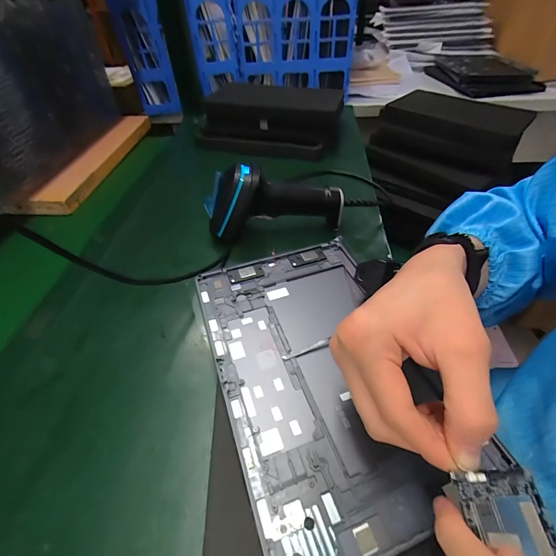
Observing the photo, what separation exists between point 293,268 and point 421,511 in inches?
8.74

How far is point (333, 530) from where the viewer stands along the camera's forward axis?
0.599 feet

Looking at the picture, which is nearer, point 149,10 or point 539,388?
point 539,388

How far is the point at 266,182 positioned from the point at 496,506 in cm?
33.6

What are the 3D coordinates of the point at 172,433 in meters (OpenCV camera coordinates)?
(-0.082, 0.122, 0.243)

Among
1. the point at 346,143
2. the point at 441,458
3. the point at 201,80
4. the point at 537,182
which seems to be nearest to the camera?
the point at 441,458

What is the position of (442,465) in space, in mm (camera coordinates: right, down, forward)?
(81, 93, 154)

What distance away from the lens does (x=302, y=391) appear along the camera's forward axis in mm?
243

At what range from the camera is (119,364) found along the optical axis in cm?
28.4

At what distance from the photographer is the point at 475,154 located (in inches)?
22.59

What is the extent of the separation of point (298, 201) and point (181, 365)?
0.773 feet

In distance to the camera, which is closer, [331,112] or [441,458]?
[441,458]

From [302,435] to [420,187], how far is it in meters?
0.581

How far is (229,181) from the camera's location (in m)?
0.352

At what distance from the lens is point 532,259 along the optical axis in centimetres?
26.4

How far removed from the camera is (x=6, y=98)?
0.472 m

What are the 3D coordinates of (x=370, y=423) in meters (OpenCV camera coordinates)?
(0.053, 0.083, 0.177)

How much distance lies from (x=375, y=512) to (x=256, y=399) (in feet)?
0.336

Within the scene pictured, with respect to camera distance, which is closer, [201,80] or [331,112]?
[331,112]

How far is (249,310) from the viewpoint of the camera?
29.7 cm

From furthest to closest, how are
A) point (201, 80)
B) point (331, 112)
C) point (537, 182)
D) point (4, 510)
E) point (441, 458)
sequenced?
1. point (201, 80)
2. point (331, 112)
3. point (537, 182)
4. point (4, 510)
5. point (441, 458)

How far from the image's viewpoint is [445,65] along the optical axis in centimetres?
89.9

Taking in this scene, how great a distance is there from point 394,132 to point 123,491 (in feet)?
2.301
